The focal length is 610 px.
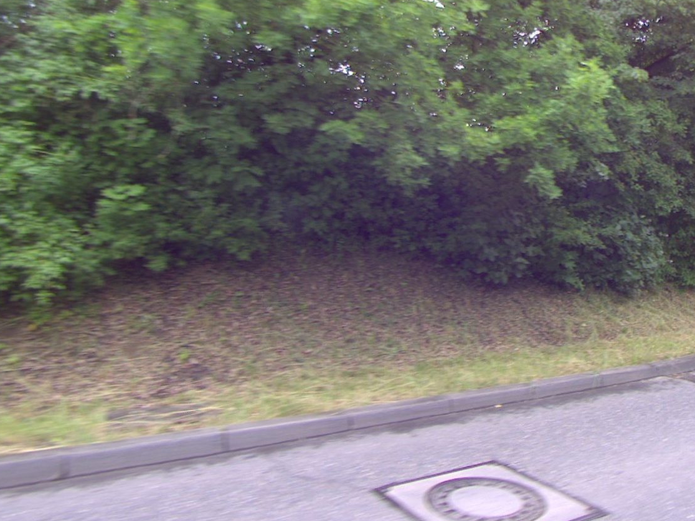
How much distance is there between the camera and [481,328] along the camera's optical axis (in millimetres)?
7815

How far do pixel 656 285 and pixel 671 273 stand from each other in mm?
937

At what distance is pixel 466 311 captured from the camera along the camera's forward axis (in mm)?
8078

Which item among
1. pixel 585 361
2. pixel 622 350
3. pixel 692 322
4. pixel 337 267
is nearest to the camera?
pixel 585 361

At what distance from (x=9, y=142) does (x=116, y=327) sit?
1.96 metres

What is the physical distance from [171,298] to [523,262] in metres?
5.03

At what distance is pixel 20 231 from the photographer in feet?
20.0

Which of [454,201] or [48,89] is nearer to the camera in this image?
[48,89]

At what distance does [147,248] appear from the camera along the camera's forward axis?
6886 mm

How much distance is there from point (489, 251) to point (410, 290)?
4.02ft

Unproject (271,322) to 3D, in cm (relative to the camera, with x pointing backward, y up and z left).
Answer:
(-687, -65, 82)

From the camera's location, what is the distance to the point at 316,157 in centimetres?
793

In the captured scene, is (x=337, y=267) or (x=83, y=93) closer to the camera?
(x=83, y=93)

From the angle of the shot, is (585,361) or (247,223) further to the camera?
(247,223)

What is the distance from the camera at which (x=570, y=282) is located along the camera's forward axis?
383 inches

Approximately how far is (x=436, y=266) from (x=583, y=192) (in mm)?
3494

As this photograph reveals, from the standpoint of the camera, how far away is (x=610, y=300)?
961 cm

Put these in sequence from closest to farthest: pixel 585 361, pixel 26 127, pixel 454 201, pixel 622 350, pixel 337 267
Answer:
1. pixel 26 127
2. pixel 585 361
3. pixel 622 350
4. pixel 337 267
5. pixel 454 201

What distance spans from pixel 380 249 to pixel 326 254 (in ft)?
2.91

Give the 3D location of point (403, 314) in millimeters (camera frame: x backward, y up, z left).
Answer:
(-7731, -645, -721)

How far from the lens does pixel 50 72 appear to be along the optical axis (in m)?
6.32

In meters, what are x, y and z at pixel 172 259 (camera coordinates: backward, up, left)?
(-7.28, 0.02, 1.99)

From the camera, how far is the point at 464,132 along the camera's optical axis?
588cm
